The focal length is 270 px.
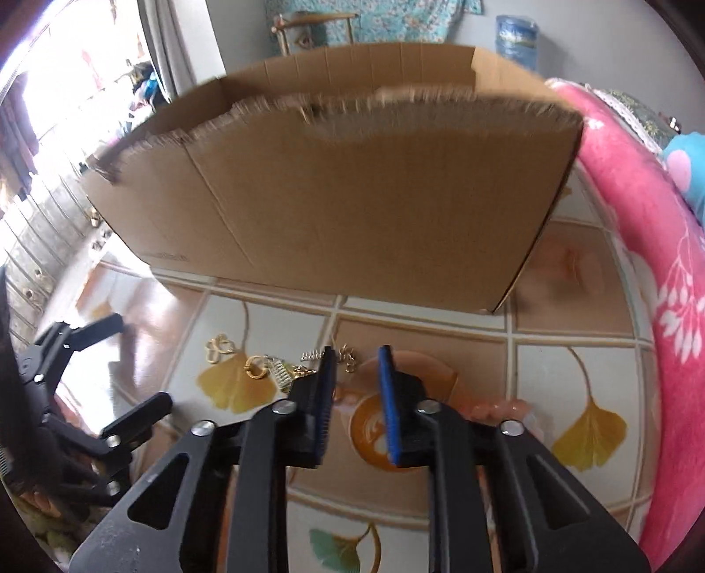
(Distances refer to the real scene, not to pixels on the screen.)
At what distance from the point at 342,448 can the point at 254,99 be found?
309 mm

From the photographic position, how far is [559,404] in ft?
0.31

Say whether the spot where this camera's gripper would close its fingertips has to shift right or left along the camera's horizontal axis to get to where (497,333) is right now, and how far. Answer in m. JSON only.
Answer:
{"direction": "right", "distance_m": 0.067}

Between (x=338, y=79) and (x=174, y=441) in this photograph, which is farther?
(x=338, y=79)

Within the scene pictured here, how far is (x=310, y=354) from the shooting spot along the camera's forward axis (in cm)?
13.0

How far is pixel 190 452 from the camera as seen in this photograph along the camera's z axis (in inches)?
2.14

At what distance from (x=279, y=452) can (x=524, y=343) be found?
118 mm

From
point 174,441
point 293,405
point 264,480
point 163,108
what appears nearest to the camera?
point 264,480

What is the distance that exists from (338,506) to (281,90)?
321 mm

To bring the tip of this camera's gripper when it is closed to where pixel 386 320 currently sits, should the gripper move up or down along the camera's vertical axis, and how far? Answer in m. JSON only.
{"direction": "up", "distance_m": 0.021}

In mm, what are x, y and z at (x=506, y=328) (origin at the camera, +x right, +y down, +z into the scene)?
(74, 19, 121)

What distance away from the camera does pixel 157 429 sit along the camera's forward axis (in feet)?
0.37

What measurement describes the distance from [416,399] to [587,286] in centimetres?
13.0

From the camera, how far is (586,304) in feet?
0.38

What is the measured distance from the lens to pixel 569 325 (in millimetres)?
114

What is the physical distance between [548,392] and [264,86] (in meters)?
0.33

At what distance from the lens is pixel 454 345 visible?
4.82 inches

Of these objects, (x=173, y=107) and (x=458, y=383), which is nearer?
(x=458, y=383)

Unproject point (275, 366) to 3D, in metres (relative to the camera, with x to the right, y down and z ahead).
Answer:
(-0.043, 0.039, 0.129)

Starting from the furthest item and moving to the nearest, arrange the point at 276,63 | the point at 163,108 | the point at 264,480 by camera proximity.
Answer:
the point at 276,63 → the point at 163,108 → the point at 264,480

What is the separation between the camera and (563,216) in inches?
6.05

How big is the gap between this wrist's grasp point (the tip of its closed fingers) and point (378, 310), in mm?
29

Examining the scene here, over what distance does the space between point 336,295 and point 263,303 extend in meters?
0.04

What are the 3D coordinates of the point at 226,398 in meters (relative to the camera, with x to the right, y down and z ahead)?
(-0.071, 0.057, 0.122)

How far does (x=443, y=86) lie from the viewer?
6.92 inches

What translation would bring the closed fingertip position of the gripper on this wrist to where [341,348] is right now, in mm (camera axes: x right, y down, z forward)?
(-11, -7, 2)

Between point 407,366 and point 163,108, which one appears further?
point 163,108
